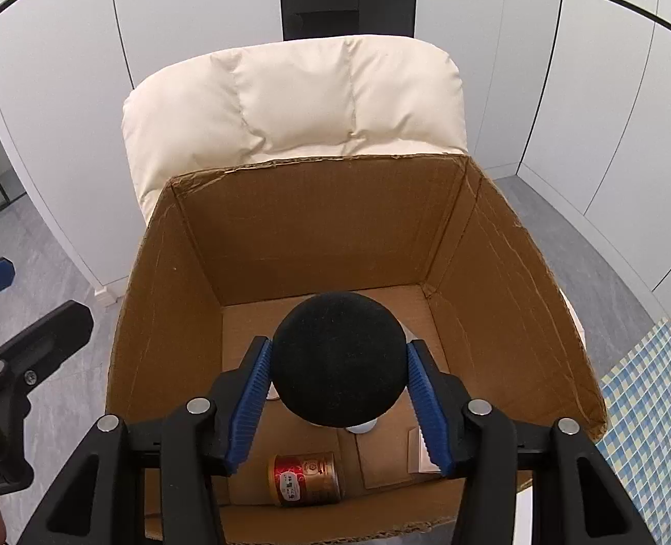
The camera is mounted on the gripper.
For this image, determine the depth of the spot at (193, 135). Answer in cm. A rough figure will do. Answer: 36 cm, roughly.
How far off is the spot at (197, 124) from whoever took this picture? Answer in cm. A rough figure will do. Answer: Roughly 36 cm.
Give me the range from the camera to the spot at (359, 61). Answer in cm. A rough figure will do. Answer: Its depth is about 39 cm.
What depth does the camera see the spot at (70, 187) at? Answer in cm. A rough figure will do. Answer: Somewhere near 61 cm.
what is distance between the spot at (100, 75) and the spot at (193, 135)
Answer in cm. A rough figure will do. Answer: It comes to 45 cm.
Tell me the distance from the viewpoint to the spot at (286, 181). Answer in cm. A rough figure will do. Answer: Somewhere near 28 cm.
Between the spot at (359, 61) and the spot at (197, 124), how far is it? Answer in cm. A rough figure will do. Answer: Roughly 25 cm in a straight line.
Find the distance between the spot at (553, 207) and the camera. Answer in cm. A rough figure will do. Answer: About 122 cm from the camera.
